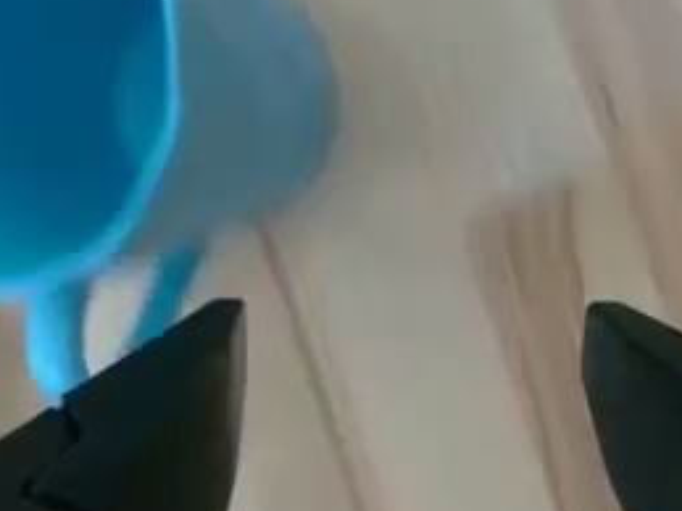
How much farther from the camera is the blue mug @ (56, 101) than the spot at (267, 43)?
42 millimetres
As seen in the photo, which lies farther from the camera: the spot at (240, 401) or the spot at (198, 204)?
the spot at (198, 204)
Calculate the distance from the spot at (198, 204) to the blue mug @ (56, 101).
78 millimetres
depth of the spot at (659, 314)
218 millimetres
